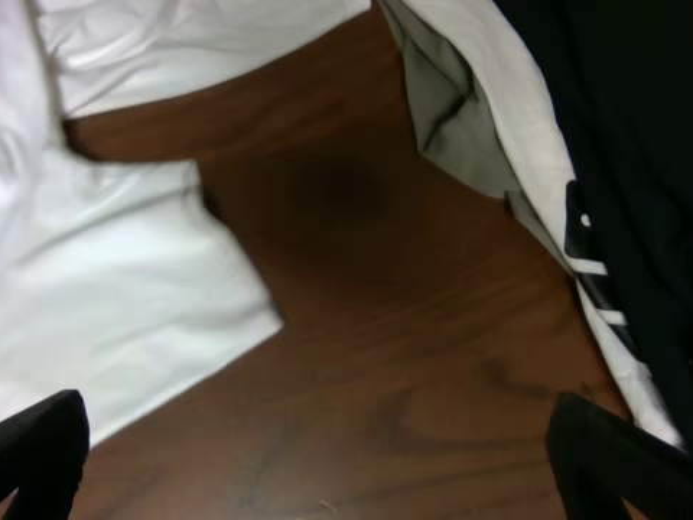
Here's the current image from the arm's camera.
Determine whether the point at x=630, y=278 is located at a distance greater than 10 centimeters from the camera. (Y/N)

Y

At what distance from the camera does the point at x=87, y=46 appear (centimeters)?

33.7 centimeters from the camera.

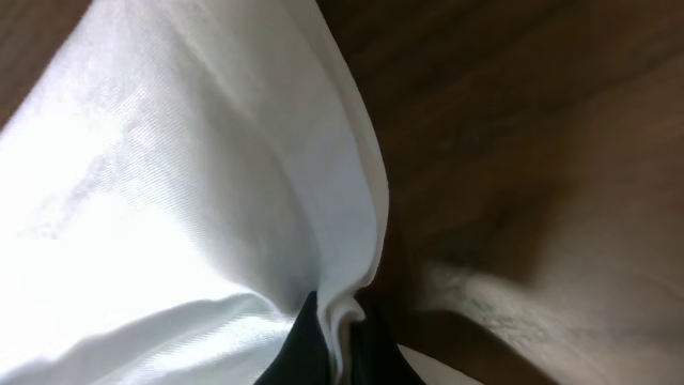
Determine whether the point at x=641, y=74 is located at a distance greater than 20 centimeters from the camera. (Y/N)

N

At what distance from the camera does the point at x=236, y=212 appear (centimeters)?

9.3 centimeters from the camera.

